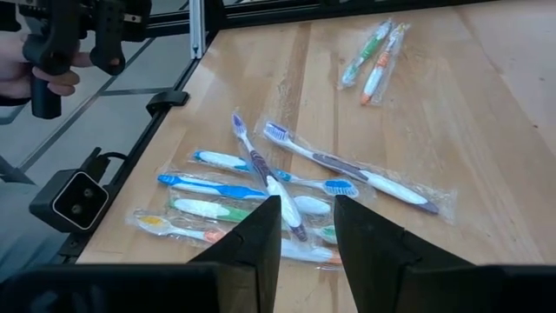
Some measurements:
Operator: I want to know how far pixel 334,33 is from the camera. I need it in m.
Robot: 0.464 meters.
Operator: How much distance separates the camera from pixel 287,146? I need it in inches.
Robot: 11.9 inches.
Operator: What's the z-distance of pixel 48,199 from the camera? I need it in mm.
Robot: 235 millimeters.
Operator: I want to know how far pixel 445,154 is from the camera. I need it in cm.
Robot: 26.4 centimeters.
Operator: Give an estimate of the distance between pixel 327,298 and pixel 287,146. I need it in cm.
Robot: 15.5 centimeters.
